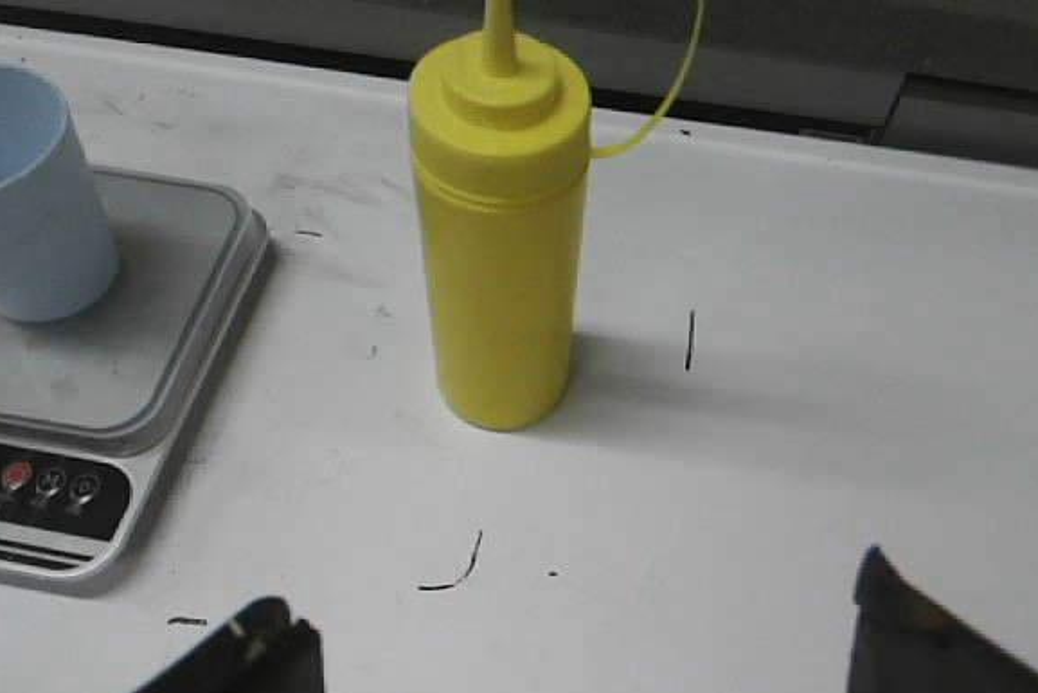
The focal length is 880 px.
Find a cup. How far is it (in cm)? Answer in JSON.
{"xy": [54, 247], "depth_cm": 35.1}
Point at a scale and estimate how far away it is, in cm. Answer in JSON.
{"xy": [98, 387], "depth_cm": 37.1}
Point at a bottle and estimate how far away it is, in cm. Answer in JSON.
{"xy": [499, 103], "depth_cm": 27.6}
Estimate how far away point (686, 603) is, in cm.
37.4
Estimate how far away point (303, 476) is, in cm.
39.5
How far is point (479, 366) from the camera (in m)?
0.37
